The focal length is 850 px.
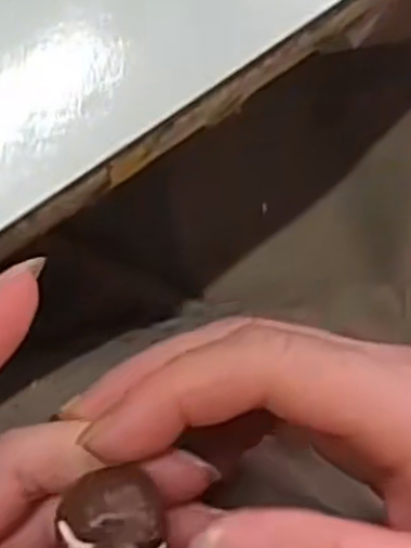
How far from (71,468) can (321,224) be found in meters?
0.153

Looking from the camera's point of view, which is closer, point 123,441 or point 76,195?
point 123,441

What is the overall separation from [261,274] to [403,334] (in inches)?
2.17

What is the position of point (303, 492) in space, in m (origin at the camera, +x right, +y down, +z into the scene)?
(0.030, 0.067, 0.259)

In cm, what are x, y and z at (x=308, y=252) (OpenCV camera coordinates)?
(3.7, -0.7, 31.8)

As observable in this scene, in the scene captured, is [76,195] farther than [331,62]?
No

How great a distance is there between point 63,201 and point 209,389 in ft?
0.193

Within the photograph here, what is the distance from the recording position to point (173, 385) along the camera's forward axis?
187 mm

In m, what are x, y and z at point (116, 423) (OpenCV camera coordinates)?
(-0.020, 0.034, 0.187)

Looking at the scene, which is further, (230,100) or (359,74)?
(359,74)

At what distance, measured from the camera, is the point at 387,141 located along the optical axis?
1.005 ft

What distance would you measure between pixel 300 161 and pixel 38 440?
16.2 cm

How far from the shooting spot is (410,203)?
0.996ft

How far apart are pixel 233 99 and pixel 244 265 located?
4.53 inches

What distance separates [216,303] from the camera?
322mm

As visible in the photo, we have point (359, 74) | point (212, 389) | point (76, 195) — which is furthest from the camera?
point (359, 74)

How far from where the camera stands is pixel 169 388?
187 mm

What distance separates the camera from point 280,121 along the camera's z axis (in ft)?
1.039

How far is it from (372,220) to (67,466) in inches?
6.17

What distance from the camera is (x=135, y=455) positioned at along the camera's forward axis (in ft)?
0.616

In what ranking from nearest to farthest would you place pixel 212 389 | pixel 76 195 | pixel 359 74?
1. pixel 212 389
2. pixel 76 195
3. pixel 359 74

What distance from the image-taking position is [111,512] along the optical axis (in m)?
0.180

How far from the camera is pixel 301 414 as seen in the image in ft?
0.613
